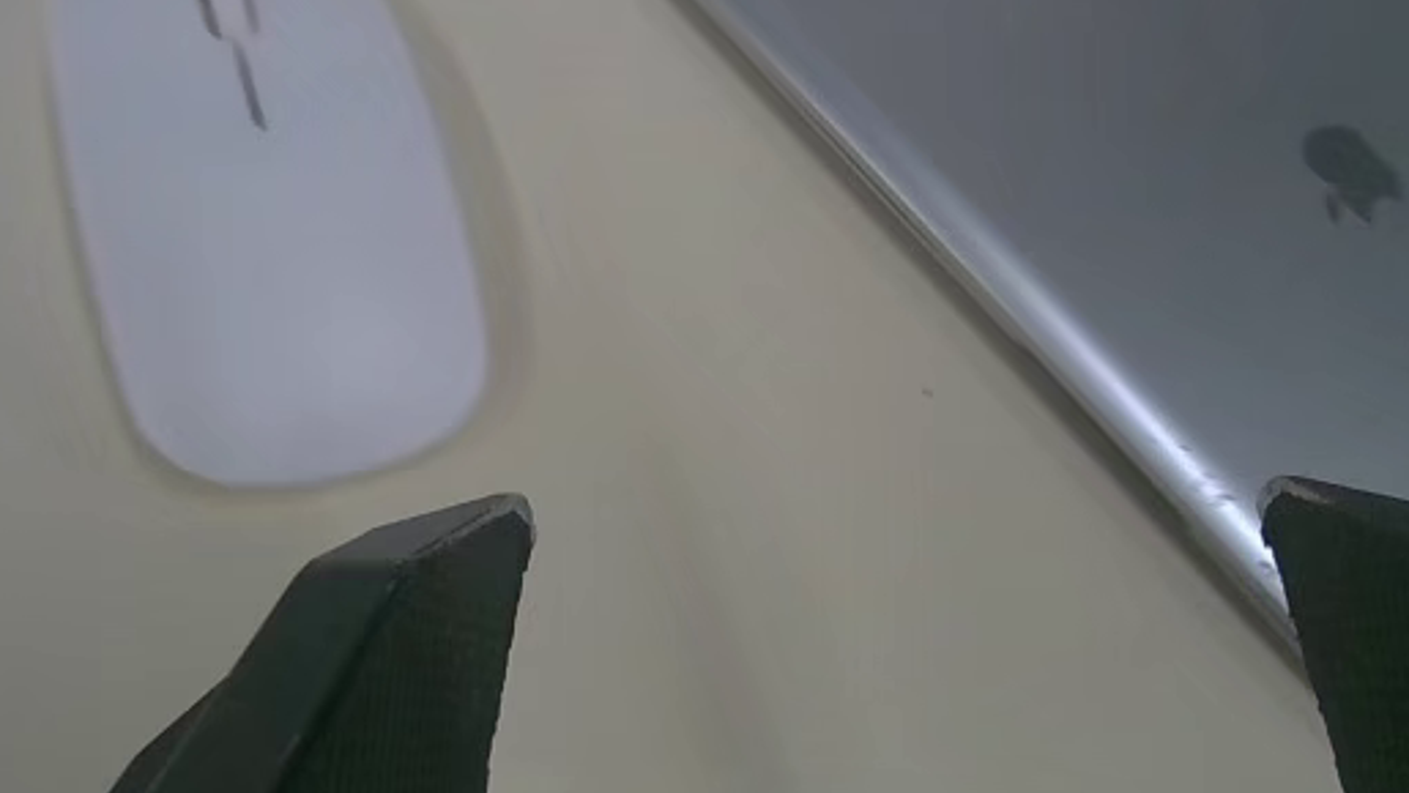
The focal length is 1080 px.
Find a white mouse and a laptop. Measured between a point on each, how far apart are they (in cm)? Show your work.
White mouse: pixel (258, 168), depth: about 19.7 cm
Laptop: pixel (1298, 222), depth: about 26.6 cm
Offset across the image: about 22.4 cm
Depth offset = 26.6 - 19.7 = 6.9 cm
Distance = sqrt(offset across the image^2 + depth offset^2) = sqrt(22.4^2 + 6.9^2) = 23.4 cm
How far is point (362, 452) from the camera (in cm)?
17.3
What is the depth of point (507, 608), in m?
0.095
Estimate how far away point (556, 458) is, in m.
0.188
